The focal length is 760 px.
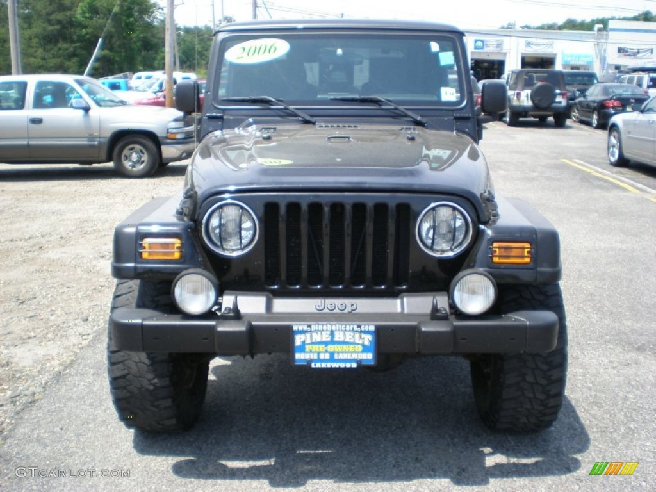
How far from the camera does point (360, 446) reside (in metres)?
3.65

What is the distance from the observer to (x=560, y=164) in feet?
47.7

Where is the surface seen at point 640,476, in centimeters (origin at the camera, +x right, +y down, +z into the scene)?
(137, 101, 334)

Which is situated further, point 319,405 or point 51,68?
point 51,68

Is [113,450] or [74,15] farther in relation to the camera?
[74,15]

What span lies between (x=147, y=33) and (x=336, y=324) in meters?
65.7

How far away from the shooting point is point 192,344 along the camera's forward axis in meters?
3.10

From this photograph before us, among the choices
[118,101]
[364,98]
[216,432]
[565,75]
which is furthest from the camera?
[565,75]

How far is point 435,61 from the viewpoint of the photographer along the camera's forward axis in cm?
469

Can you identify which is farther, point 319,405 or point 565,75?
point 565,75

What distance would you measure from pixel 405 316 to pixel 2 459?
196 cm

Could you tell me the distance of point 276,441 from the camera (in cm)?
370

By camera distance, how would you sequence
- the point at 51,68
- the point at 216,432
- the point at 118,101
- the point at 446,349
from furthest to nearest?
1. the point at 51,68
2. the point at 118,101
3. the point at 216,432
4. the point at 446,349

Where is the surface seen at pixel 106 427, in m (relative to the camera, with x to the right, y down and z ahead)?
(-1.11, 0.91, 3.83)

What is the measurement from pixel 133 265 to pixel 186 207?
34cm

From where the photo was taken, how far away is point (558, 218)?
9.37m

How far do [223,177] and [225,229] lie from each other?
0.80 feet

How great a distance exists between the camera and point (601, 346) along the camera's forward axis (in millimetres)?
5027

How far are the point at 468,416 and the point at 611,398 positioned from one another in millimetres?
854

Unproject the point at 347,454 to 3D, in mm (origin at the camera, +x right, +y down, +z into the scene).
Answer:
(91, 974, 3566)

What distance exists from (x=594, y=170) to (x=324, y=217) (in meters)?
11.8

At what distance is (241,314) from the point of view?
10.4 ft

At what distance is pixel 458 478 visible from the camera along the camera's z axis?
3336mm
